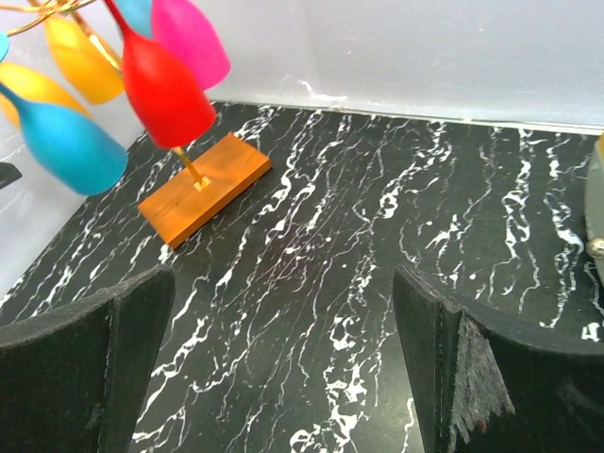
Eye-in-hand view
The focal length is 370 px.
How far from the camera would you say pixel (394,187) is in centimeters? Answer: About 54.0 cm from the camera.
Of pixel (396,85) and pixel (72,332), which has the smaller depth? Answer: Pixel (72,332) is the nearer one.
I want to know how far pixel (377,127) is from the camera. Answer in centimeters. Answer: I'd say 61.7 cm.
